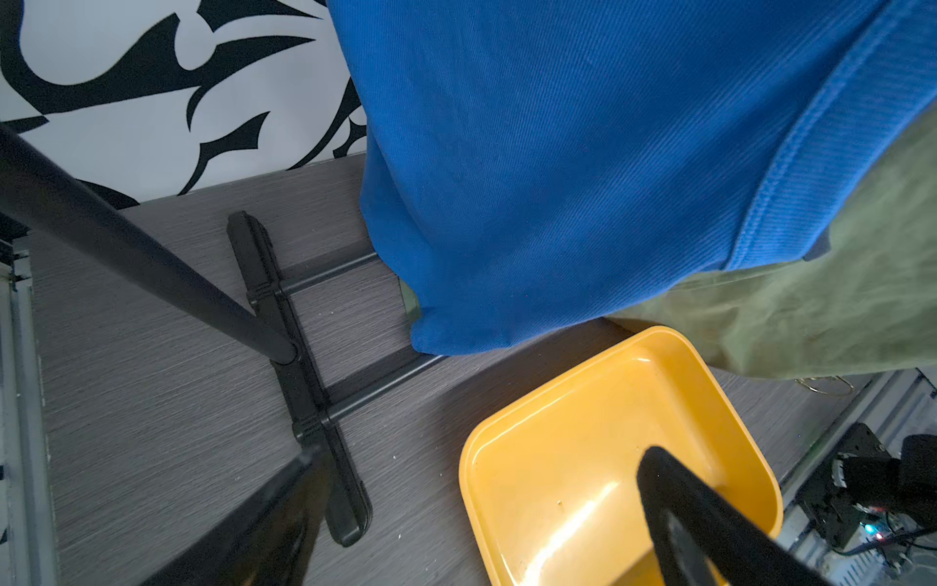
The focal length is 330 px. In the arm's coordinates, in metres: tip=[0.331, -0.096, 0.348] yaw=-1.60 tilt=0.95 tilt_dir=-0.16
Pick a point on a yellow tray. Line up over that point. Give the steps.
Yellow tray: at (551, 456)
Where the gripper would land: (427, 461)
Gap right in the image: about 0.155 m
Gap up in the image: about 0.005 m
Image right, in the arm's axes = (cos(yaw), sin(yaw)) = (cos(-1.60), sin(-1.60)) = (-0.029, -1.000)
Image up, in the arm's axes = (-sin(yaw), cos(yaw)) = (1.000, -0.029)
Move = gap right * image right + gap up * image up = 0.155 * (-0.029, -1.000) + 0.005 * (1.000, -0.029) = (0.001, -0.155) m
Goal = tip + move = (0.331, -0.096) + (0.001, -0.155) = (0.332, -0.251) m
Length of the move = sqrt(0.001^2 + (-0.155)^2) = 0.155 m
Lined up already (within 0.02 m)? 0.155 >= 0.02, so no
